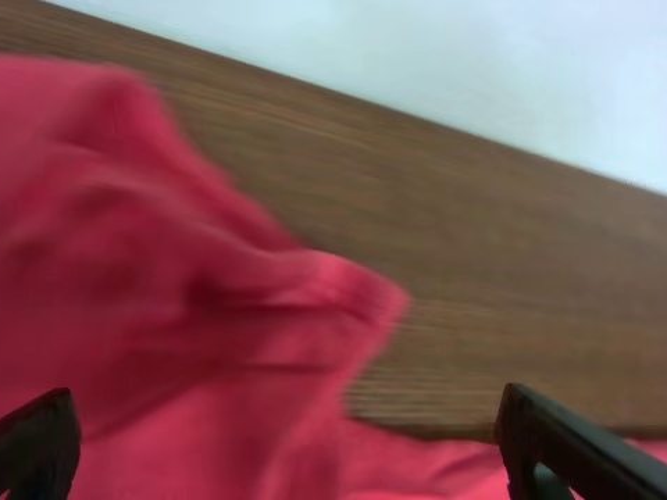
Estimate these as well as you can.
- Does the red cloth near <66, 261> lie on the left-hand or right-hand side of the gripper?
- Left.
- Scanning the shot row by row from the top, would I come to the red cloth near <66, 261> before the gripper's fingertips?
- Yes.
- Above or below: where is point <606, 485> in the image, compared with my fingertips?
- Below.
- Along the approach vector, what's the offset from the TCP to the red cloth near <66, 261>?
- 4.1 cm.
